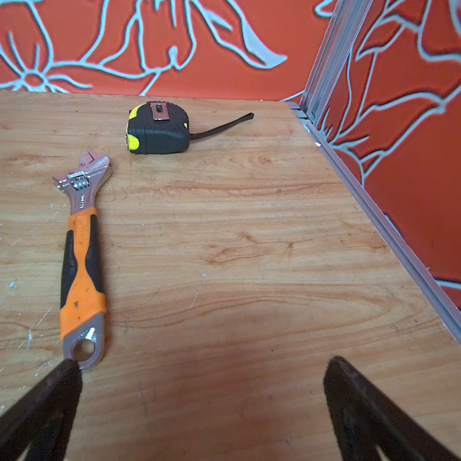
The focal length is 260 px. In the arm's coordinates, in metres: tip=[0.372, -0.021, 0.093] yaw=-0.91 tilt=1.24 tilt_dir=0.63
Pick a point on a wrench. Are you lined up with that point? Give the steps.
Wrench: pixel (81, 262)
Going straight down, the gripper lands at: (195, 419)
Offset right in the image ~ -0.088 m
Offset up in the image ~ 0.085 m
Image right, in the arm's axes = (cos(yaw), sin(yaw)) = (cos(-0.91), sin(-0.91)) = (0.614, -0.790)
Image up, in the arm's axes = (-sin(yaw), cos(yaw)) = (0.790, 0.614)
Move = offset right * image right + offset up * image up = -0.088 * (0.614, -0.790) + 0.085 * (0.790, 0.614) = (0.013, 0.122) m
New position = tip + move = (0.372, -0.021) + (0.013, 0.122) = (0.385, 0.101) m
Length of the move = sqrt(0.013**2 + 0.122**2) = 0.123 m
Lined up (within 0.02 m)? 0.123 >= 0.02, so no
